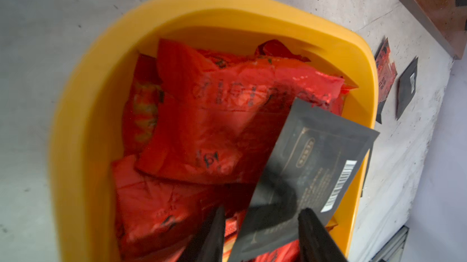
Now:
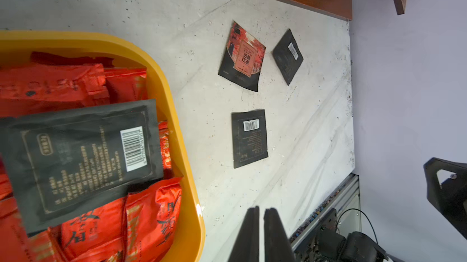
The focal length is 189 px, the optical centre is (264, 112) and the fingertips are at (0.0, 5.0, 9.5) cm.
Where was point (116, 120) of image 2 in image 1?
[351, 146]
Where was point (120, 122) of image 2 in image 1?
[352, 149]
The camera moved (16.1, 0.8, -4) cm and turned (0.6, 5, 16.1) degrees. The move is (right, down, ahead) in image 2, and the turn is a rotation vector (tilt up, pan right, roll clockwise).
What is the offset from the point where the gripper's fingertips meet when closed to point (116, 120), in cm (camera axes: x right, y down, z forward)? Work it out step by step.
Match in image 1: (351, 146)
Lens distortion: small
Corrected for the turn = (351, 146) rotated by (-0.6, -5, -16.1) degrees = (338, 124)
Parallax in x = 338 - 116 = 222 px
Pixels from centre = 338 - 264 = 74 px
Depth = (focal length · move right - pixels from centre · move ahead) / parallax = (189 · 16.1 - 74 · (-4)) / 222 = (3042.9 - (-296)) / 222 = 3338.9 / 222 = 15.0 cm
Right of the camera = (x - centre x) · depth / focal length = (116 - 264) · 15.0 / 189 = -11.7 cm
Down from the camera = (y - centre y) · depth / focal length = (120 - 112) · 15.0 / 189 = 0.6 cm
From the fingertips = (right, down, depth) - fingertips = (-11.7, 0.6, 15.0) - (0.0, 5.0, 9.5) = (-11.7, -4.4, 5.5) cm
Between the fingers? no
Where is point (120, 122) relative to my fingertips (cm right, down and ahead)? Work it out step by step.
Match in image 1: (352, 149)
Lens distortion: small
Corrected for the turn = (352, 149) rotated by (-0.6, -5, -16.1) degrees = (340, 127)
Parallax in x = 340 - 120 = 220 px
Pixels from centre = 340 - 264 = 76 px
Depth = (focal length · move right - pixels from centre · move ahead) / parallax = (189 · 16.1 - 76 · (-4)) / 220 = (3042.9 - (-304)) / 220 = 3346.9 / 220 = 15.2 cm
Right of the camera = (x - centre x) · depth / focal length = (120 - 264) · 15.2 / 189 = -11.6 cm
Down from the camera = (y - centre y) · depth / focal length = (122 - 112) · 15.2 / 189 = 0.8 cm
From the fingertips = (right, down, depth) - fingertips = (-11.6, 0.8, 15.2) - (0.0, 5.0, 9.5) = (-11.6, -4.2, 5.7) cm
Between the fingers? no
